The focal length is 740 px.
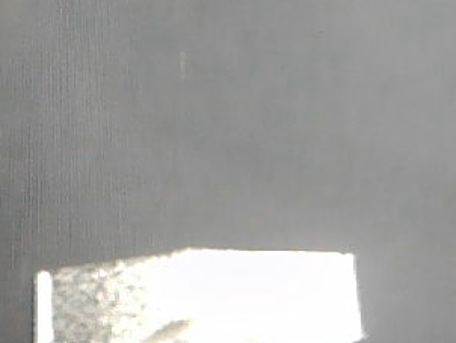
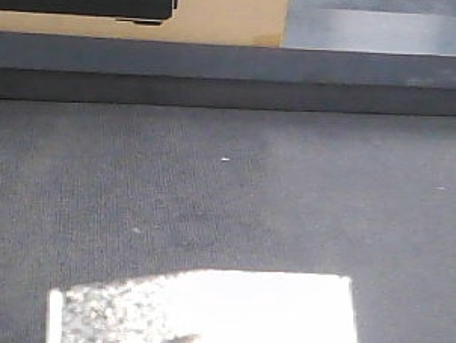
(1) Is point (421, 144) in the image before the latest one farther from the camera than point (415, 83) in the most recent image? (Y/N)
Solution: N
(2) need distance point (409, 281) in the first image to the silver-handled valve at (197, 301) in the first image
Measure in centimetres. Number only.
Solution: 38.1
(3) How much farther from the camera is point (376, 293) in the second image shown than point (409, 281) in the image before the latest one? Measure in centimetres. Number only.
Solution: 15.4
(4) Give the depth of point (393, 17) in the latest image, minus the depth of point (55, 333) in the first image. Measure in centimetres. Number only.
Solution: 77.6
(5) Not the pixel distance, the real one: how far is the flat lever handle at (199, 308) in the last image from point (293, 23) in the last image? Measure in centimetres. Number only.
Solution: 75.8
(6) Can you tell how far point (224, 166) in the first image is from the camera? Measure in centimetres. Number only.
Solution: 48.8
